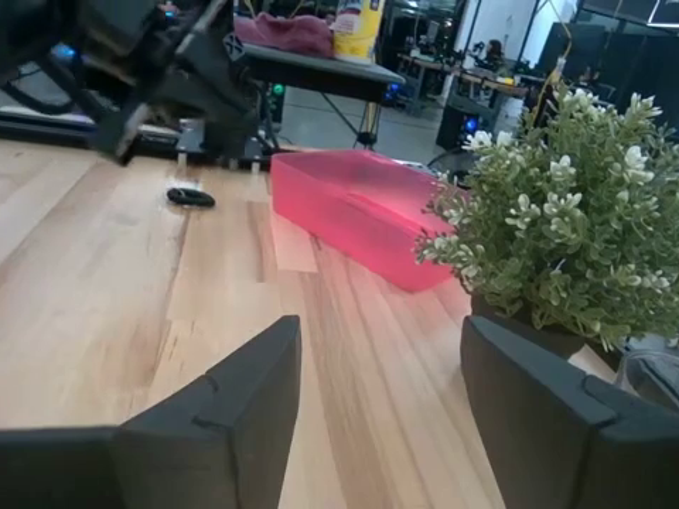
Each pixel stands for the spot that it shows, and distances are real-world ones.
range the spot at pixel column 580, row 286 to the spot at pixel column 642, row 168 - 6.8 cm.
the spot at pixel column 594, row 215 to the spot at pixel column 375, row 255 straight line - 26.7 cm.
depth order the spot at pixel column 275, row 313 vs the spot at pixel column 594, row 215 - farther - The spot at pixel column 275, row 313.
farther from viewpoint the spot at pixel column 153, row 349 vs the spot at pixel column 7, row 231 - The spot at pixel column 7, row 231.
the spot at pixel column 153, row 349 distance from the spot at pixel column 7, row 231 - 22.3 cm.
